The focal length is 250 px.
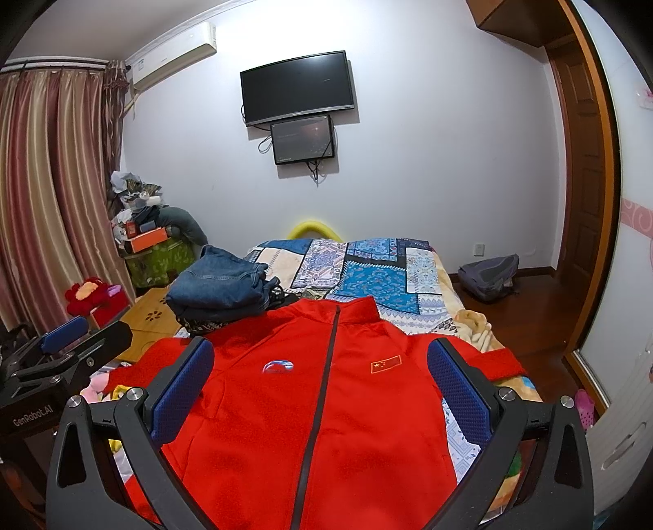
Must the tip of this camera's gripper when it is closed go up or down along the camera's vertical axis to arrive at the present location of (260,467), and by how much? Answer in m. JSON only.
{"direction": "down", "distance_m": 0.206}

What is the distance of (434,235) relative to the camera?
5.345 feet

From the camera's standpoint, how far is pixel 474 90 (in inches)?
44.90

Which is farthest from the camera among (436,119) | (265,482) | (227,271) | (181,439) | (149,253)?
(149,253)

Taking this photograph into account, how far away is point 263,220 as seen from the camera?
5.805 ft

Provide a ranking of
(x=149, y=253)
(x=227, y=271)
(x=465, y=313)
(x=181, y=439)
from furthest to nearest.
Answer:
(x=149, y=253) > (x=227, y=271) > (x=465, y=313) > (x=181, y=439)

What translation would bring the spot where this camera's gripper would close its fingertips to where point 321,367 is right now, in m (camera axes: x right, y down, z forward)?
(0.006, 0.151, 0.332)

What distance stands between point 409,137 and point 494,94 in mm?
804

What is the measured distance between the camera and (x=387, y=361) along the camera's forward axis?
1.435 ft

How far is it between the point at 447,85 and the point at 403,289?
147.7 centimetres

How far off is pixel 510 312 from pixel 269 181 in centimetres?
185.8

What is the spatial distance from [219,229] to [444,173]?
66.55 inches

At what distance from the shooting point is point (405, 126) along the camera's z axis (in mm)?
1363

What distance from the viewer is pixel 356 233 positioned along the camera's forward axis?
171.6cm

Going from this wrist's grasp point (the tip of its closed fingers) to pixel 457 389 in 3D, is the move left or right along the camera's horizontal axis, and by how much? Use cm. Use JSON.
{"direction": "right", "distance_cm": 5.3}

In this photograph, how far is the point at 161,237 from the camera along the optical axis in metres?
1.505

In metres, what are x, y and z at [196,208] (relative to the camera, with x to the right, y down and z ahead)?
(-0.966, -0.489, 1.791)

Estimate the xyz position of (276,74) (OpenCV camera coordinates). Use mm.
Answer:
(-272, -1281, 1268)

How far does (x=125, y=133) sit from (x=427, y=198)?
2.678m

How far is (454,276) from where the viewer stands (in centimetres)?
169.9

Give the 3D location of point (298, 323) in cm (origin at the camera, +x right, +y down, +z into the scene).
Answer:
(-4.6, 12.7, 59.0)

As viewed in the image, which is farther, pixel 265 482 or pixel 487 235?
pixel 487 235

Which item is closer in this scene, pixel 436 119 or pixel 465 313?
pixel 465 313

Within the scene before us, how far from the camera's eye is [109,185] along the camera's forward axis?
4.985 ft

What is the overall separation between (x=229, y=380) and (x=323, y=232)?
138.1 centimetres

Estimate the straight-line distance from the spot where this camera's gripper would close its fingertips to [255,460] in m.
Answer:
0.247

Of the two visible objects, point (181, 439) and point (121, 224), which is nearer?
point (181, 439)
